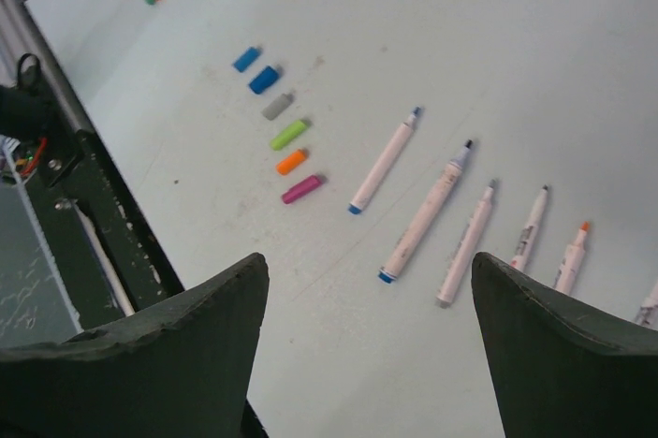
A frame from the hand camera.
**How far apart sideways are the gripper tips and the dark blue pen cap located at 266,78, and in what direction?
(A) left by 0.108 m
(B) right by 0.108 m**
A

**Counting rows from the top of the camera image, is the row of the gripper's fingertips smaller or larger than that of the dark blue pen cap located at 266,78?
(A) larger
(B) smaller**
A

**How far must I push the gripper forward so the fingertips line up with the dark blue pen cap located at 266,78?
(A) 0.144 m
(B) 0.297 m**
B

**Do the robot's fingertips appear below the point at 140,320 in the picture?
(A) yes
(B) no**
B

